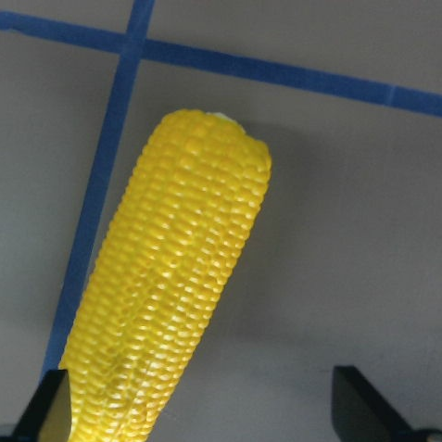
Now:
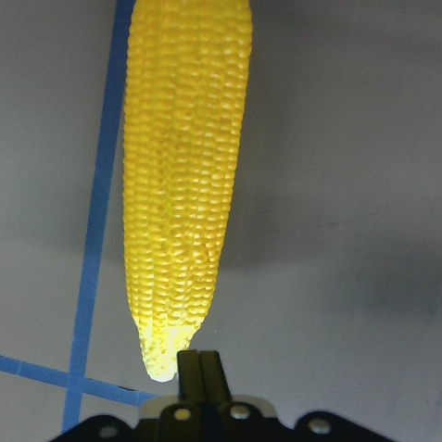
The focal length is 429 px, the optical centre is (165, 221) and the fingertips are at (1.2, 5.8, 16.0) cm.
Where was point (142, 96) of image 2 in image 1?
[132, 224]
